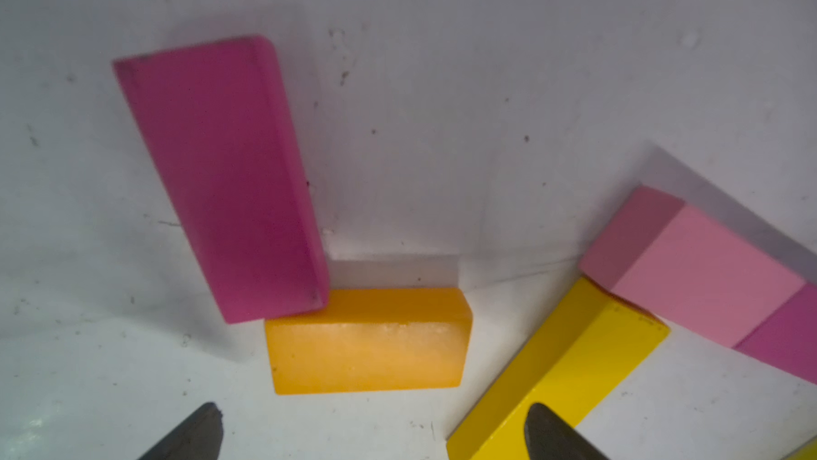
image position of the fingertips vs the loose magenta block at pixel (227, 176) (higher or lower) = lower
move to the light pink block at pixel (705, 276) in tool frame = right: 9.6 cm, then up: 4.0 cm, then forward: 1.4 cm
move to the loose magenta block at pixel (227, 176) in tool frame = left: 3.2 cm, then up: 7.1 cm, then forward: 0.4 cm
